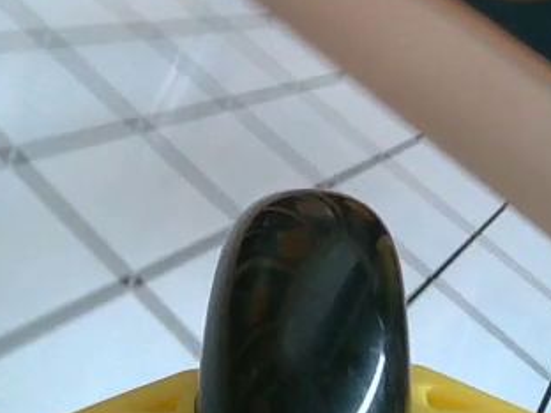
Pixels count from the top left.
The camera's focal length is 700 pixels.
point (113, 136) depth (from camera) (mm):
434
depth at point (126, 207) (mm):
391
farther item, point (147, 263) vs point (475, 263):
point (475, 263)
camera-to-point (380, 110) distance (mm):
669
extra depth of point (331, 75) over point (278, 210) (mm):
600
